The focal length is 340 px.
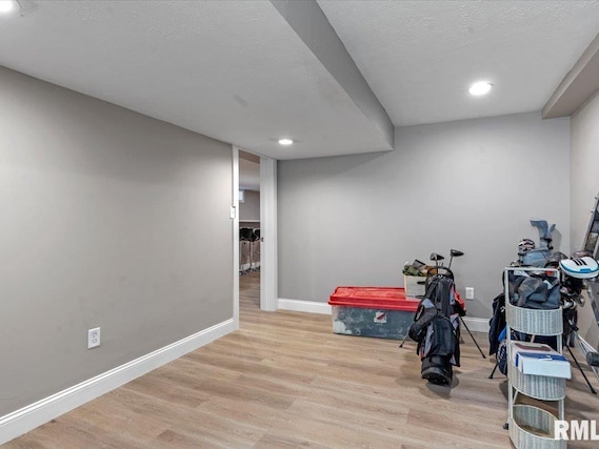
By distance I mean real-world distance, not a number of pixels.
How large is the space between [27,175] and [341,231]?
3.15 m

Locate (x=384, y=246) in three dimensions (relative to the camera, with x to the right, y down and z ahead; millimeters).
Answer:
(1026, 266, 4016)

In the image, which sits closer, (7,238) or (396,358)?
(7,238)

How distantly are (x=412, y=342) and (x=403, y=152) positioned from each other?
6.88 ft

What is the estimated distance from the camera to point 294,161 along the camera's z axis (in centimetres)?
456

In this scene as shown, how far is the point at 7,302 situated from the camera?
1.91 meters

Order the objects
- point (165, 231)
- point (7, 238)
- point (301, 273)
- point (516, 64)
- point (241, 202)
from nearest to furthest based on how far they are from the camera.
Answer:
point (7, 238), point (516, 64), point (165, 231), point (301, 273), point (241, 202)

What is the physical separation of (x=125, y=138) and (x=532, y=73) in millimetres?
3083

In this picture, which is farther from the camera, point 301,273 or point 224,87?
point 301,273

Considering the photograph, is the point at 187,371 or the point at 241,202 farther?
the point at 241,202

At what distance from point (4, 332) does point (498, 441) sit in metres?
2.78

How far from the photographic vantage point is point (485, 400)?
7.27 feet

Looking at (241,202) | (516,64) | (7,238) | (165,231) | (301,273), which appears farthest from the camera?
(241,202)

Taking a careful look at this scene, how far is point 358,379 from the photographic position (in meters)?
2.55

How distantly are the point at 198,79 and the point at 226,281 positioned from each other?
7.26 feet

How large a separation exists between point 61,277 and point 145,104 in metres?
1.31

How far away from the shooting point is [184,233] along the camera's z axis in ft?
10.3

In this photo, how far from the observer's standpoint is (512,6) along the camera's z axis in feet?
5.53

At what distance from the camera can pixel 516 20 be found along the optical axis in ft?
5.92

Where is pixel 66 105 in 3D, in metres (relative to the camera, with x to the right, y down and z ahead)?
(-1.51, -0.77, 2.19)

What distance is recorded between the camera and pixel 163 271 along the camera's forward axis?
2908mm

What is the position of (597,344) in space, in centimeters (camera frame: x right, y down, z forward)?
(230, 93, 256)

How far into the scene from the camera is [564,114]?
3.13 meters
